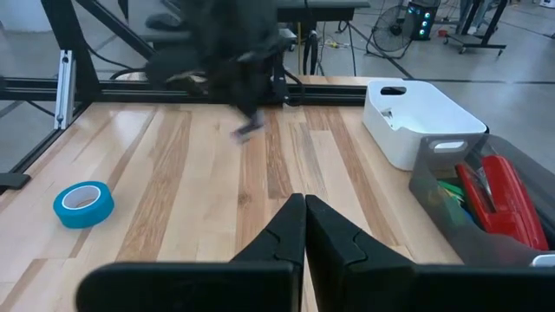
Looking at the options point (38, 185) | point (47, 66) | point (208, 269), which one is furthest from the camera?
point (47, 66)

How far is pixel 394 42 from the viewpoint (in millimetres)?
3573

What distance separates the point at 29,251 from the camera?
31.7cm

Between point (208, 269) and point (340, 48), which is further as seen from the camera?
point (340, 48)

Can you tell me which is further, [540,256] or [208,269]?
[540,256]

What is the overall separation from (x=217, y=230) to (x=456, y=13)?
5591 mm

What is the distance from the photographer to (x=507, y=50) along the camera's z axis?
13.367 ft

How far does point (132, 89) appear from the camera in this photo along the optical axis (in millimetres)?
617

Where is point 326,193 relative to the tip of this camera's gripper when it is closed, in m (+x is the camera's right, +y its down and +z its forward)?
(0.061, 0.035, 0.312)

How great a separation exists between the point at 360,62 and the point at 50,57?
339.7cm

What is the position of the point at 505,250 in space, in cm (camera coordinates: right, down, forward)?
(22.8, 9.3, 28.2)

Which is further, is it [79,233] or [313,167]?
[313,167]

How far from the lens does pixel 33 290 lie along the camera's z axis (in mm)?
284

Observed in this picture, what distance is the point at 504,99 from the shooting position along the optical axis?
9.176 ft

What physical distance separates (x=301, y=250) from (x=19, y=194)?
47.9cm

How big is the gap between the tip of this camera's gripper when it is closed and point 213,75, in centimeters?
24.8

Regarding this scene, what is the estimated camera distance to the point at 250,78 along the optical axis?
334 millimetres

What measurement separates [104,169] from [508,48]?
17.991ft

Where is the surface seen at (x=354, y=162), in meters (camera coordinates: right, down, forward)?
(0.131, 0.009, 0.486)

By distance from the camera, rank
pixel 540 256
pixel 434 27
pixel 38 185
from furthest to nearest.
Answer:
pixel 434 27, pixel 38 185, pixel 540 256

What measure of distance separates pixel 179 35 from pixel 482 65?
401.9 centimetres

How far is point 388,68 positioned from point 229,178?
3.303 meters

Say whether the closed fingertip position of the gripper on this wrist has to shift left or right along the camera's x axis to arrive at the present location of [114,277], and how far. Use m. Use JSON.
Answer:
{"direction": "left", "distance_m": 0.031}

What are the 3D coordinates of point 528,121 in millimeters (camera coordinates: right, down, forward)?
(2194, -313, 2454)

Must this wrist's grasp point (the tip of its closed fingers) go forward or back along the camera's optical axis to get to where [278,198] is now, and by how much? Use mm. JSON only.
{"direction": "forward", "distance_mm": 298}

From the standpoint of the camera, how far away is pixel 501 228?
0.326 meters

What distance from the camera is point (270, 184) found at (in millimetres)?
430
